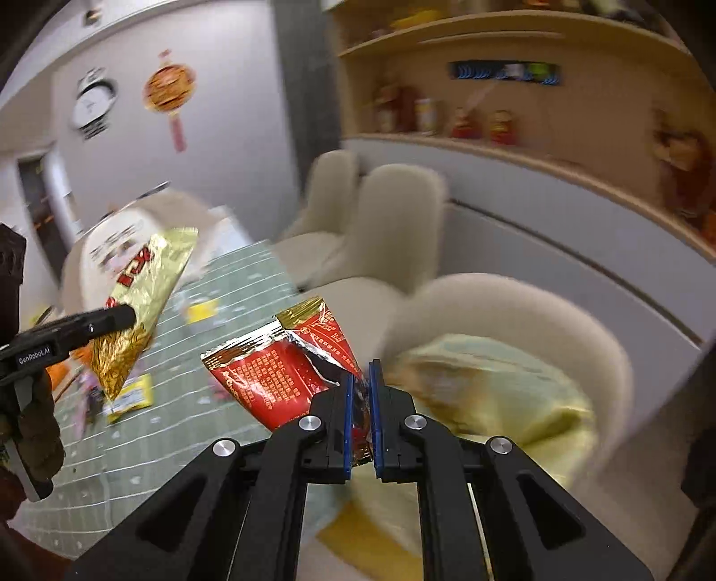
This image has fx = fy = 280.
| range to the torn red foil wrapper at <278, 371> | 0.118 m |
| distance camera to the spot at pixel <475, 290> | 0.332 m |
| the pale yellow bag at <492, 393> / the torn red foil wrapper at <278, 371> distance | 0.205 m |
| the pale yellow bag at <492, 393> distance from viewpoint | 0.230 m |
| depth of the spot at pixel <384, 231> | 0.960 m |
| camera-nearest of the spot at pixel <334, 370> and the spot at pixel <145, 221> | the spot at pixel <334, 370> |
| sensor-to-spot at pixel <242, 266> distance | 0.640 m |
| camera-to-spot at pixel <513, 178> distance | 0.644 m |
